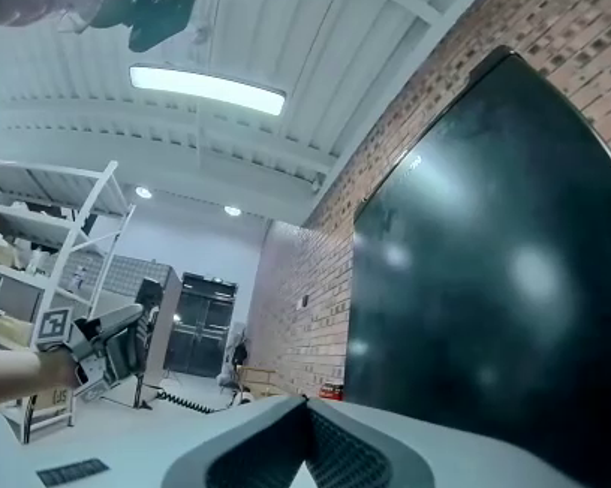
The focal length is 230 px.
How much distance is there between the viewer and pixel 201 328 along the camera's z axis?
17.162 ft

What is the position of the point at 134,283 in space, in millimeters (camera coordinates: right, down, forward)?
(-2109, 413, 2387)

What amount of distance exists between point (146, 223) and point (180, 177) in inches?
136.89

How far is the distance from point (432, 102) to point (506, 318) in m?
1.20

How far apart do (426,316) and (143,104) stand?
2.87m

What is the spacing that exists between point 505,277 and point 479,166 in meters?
0.12

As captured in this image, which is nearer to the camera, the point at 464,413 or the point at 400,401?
the point at 464,413

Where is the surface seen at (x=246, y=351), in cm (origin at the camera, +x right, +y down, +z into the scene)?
(-126.0, 219.9, 429.4)

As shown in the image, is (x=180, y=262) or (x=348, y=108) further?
(x=180, y=262)

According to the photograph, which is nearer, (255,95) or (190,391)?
(255,95)

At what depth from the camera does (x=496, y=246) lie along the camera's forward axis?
0.16m

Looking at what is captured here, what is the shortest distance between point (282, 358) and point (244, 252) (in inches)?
146.71

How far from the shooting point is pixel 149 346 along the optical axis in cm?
212.8

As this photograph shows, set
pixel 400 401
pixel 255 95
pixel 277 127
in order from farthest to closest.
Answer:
1. pixel 277 127
2. pixel 255 95
3. pixel 400 401

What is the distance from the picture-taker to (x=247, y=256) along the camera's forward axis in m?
5.41

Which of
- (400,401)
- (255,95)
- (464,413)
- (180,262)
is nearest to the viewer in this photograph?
(464,413)

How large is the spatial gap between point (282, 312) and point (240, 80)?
2.19m

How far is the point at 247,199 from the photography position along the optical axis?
99.23 inches

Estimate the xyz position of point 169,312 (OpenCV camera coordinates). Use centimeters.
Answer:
(-189.8, 88.9, 279.2)

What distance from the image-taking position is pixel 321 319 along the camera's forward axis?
1.44 metres

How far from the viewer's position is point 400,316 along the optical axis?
0.25 m

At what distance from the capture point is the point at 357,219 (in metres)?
0.48

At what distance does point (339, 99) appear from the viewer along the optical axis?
1.82 meters
